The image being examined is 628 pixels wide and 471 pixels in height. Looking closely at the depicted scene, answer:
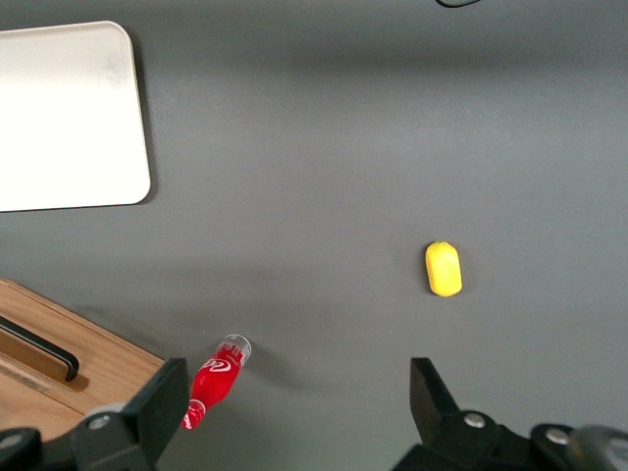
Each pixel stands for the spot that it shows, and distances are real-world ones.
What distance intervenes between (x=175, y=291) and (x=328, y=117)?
37.2cm

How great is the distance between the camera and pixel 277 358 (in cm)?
63.0

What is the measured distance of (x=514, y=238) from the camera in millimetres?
560

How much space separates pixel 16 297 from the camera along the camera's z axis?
614 mm

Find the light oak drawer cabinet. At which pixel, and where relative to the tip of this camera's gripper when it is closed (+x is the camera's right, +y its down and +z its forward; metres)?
(59,379), offset (-0.343, 0.142, 0.355)

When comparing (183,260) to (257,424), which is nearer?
(183,260)

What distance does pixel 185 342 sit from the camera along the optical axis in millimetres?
639

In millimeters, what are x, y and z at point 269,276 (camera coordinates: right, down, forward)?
(-78, 64, 603)

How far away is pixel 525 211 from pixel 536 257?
0.073 metres

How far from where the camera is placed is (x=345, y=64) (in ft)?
1.756

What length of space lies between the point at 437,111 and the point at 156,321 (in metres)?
0.556

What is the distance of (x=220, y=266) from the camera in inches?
23.91

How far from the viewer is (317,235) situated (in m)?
0.585

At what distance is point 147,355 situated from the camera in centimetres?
63.5

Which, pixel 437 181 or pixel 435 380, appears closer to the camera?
pixel 435 380

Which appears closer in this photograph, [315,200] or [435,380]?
[435,380]

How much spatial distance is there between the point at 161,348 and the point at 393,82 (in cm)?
56.8

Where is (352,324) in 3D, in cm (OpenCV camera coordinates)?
(5.5, 14.2, 60.7)
